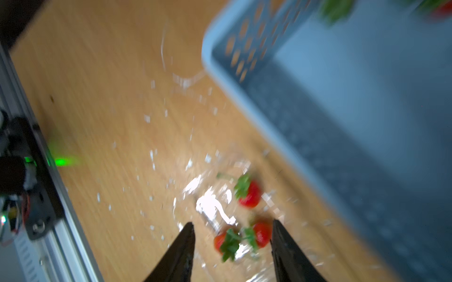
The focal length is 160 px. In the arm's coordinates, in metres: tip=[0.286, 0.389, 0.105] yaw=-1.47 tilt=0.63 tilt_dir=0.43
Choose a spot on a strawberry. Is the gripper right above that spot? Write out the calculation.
Strawberry: at (258, 235)
Going straight down, the gripper lands at: (244, 199)
Gap right in the picture ~ 0.015 m
Gap up in the picture ~ -0.032 m
Picture right, in the arm's axes = (cos(yaw), sin(yaw)) = (cos(-1.47), sin(-1.47)) = (0.101, -0.995)
Picture up, in the arm's axes = (-sin(yaw), cos(yaw)) = (0.995, 0.101)
Move = gap right * picture right + gap up * picture up = 0.015 * (0.101, -0.995) + (-0.032) * (0.995, 0.101) = (-0.030, -0.018) m
Goal = tip + move = (0.286, 0.389) + (-0.030, -0.018) = (0.256, 0.371) m
Distance to move = sqrt((-0.030)**2 + (-0.018)**2) = 0.035 m
Lined up (within 0.02 m)? 0.035 >= 0.02, so no
